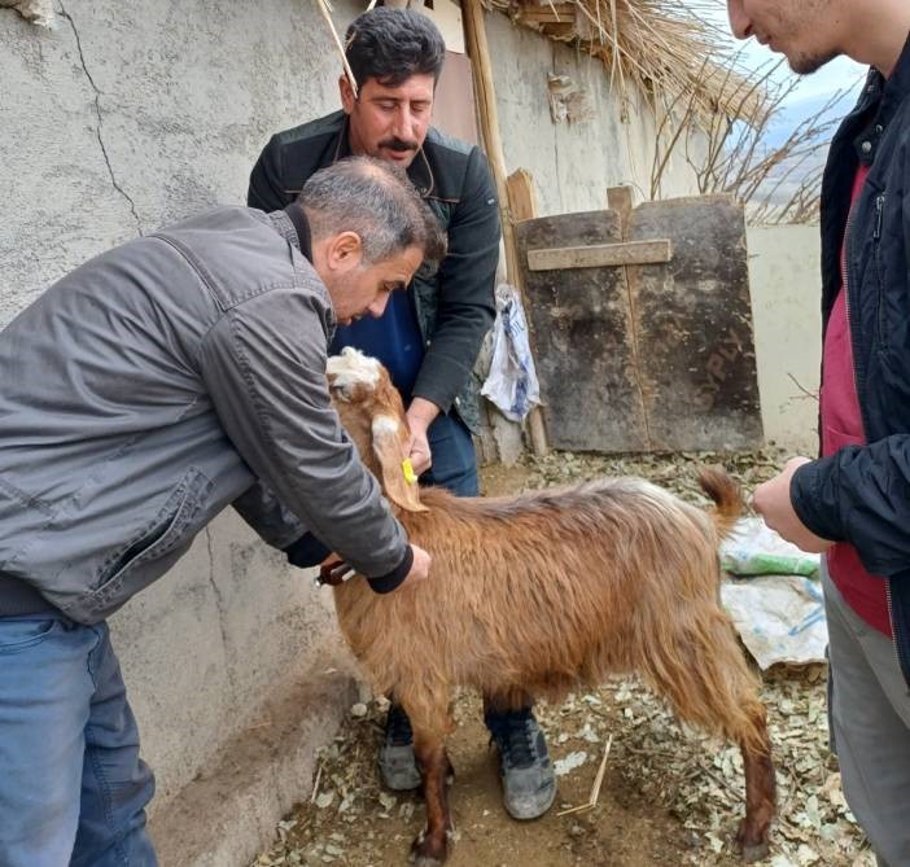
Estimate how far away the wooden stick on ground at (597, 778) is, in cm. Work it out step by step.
Opposite edges: (613, 736), (559, 817)
Actual span ≈ 35.8 cm
Span in pixels = √((613 − 559)² + (817 − 736)²) = 97 px
Focal length ≈ 810 px
Distance from the camera = focal length × actual span ÷ span in pixels = 810 × 35.8 ÷ 97 = 298.9 cm
